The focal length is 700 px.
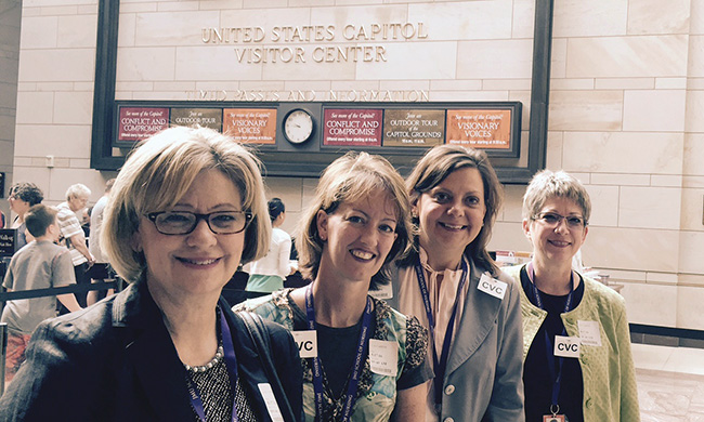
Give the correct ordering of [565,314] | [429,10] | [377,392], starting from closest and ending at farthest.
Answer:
[377,392]
[565,314]
[429,10]

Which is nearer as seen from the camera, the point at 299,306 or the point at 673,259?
the point at 299,306

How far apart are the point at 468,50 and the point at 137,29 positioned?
5623 mm

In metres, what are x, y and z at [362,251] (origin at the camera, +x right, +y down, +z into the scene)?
(0.03, 0.13, 2.21)

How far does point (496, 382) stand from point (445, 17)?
858cm

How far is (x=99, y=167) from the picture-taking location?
458 inches

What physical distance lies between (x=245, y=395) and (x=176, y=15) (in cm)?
1096

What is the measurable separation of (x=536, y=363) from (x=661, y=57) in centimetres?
799

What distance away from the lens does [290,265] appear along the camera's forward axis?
298 inches

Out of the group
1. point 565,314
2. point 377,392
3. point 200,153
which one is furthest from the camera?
point 565,314

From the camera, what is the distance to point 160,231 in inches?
63.0

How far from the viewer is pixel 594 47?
995 cm

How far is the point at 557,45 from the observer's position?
1011cm

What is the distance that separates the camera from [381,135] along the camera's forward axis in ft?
34.0

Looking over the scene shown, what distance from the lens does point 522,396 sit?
268 cm

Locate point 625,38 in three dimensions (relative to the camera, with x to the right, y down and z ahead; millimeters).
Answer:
(3839, -2425, 9805)

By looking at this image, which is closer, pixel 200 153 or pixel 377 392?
pixel 200 153

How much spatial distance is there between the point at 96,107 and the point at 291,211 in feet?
12.6

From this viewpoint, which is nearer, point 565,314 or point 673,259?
point 565,314

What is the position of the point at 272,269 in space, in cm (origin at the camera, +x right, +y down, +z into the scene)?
(-78, 58, 689)

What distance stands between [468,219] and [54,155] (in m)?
11.1

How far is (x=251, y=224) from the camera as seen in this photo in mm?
1820

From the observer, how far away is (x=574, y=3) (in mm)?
10055
